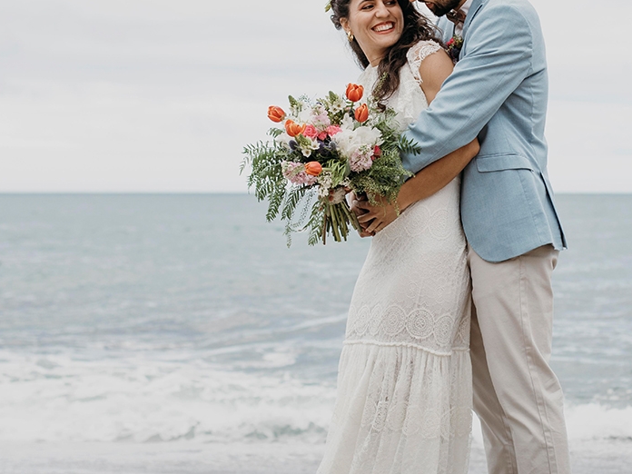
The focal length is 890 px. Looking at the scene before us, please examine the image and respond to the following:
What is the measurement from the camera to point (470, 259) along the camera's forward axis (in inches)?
114

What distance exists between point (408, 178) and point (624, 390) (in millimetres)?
6693

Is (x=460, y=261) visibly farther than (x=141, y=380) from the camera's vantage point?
No

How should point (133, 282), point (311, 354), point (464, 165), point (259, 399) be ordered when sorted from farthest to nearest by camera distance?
point (133, 282)
point (311, 354)
point (259, 399)
point (464, 165)

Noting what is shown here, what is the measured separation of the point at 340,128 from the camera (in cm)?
277

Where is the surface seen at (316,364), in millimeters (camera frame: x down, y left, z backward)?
(1512, -10, -10621)

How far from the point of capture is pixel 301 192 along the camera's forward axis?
9.36 ft

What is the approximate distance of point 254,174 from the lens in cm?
294

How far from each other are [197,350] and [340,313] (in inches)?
157

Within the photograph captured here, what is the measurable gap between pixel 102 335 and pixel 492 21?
11509mm

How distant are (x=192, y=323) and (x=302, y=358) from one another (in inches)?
151

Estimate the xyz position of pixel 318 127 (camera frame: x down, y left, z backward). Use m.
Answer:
(-0.34, -0.01, -2.76)

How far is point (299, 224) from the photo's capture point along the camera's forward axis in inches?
113

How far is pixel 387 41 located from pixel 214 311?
1318 cm

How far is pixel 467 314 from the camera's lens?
300 centimetres

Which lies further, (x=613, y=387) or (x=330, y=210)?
(x=613, y=387)

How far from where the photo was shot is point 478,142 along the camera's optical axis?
2.86 meters

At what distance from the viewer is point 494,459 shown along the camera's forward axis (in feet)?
10.2

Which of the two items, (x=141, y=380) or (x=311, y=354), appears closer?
(x=141, y=380)

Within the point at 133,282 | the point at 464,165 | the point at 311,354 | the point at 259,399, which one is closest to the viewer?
the point at 464,165

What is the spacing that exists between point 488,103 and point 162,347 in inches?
397

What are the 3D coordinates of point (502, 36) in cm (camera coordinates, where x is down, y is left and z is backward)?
(-62, -58, -273)

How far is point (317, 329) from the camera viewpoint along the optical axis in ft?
44.8
